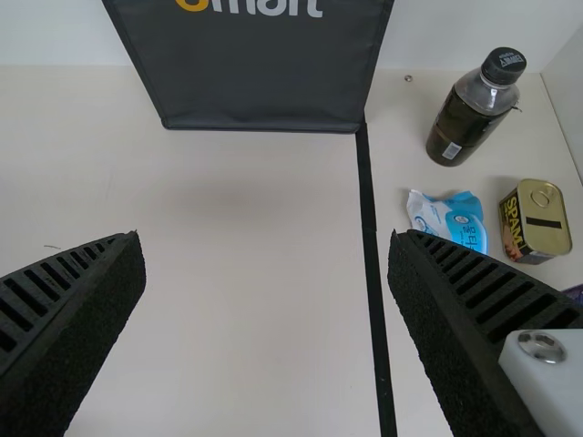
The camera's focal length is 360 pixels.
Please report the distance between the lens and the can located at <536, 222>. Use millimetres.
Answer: 442 mm
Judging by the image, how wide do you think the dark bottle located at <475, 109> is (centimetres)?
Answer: 7.4 cm
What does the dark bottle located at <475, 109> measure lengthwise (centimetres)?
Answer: 16.9 cm
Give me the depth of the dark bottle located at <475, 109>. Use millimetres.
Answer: 427 mm
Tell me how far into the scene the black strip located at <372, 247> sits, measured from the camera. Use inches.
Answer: 18.5 in
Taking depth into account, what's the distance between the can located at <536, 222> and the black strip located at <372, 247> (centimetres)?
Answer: 20.4 cm
